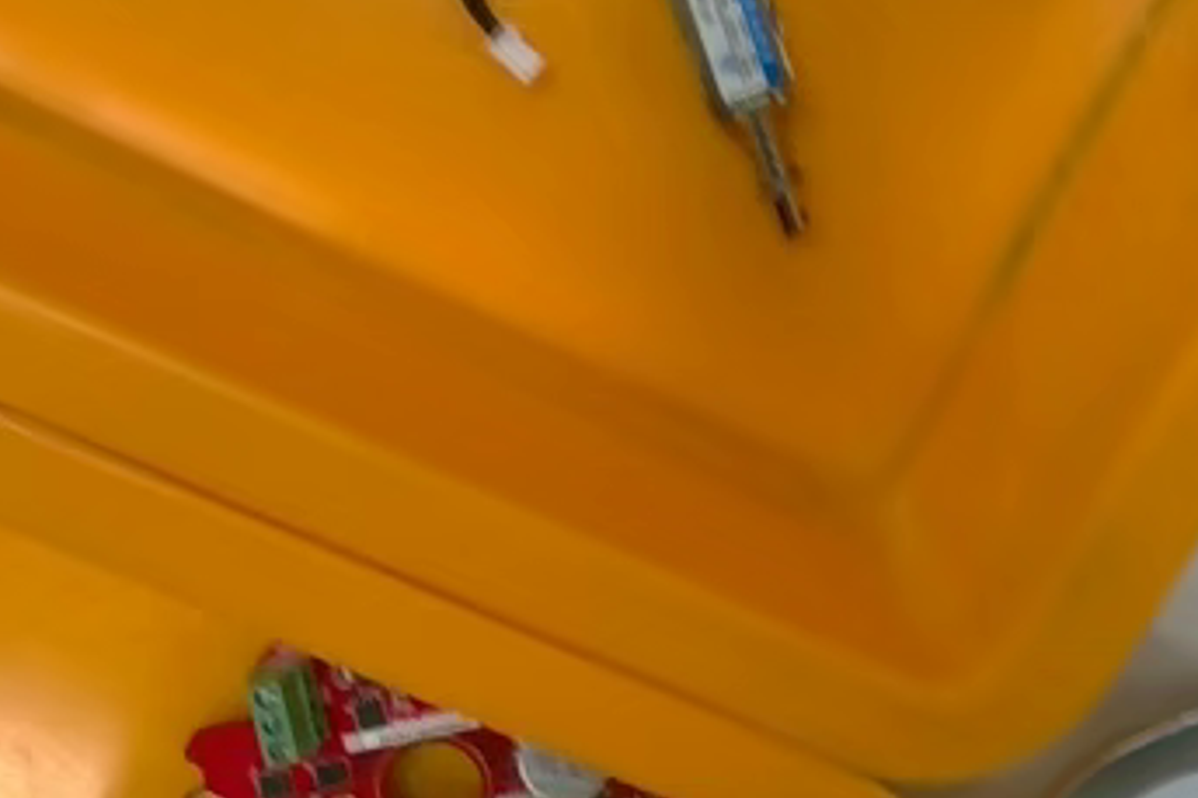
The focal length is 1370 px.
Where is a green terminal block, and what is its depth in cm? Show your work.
Position in the image: (287, 712)
Edges: (272, 661), (301, 762)
Size in pixels = √((301 − 272)² + (762 − 661)²) = 105 px
True size ≈ 1.9 cm
Depth = focal length × true size / size in pixels = 1370 × 1.9 / 105 = 24.8 cm
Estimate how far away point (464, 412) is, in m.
0.20
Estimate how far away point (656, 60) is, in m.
0.22
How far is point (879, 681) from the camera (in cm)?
19.0
